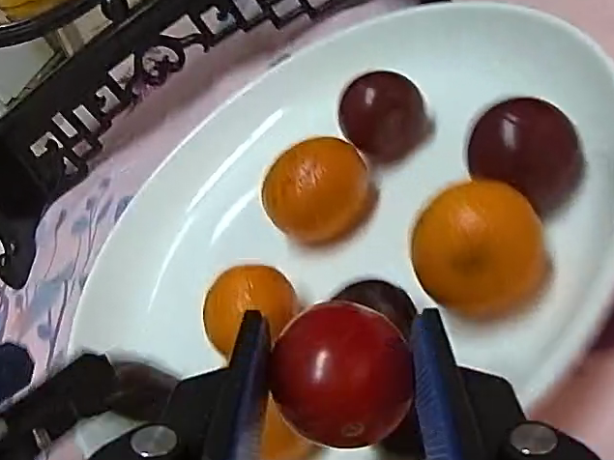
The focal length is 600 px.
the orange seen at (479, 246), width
3.8 cm
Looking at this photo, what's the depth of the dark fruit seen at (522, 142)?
18.3 cm
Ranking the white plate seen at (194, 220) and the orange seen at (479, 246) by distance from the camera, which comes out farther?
the white plate
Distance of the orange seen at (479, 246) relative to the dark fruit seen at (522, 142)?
4.2 cm
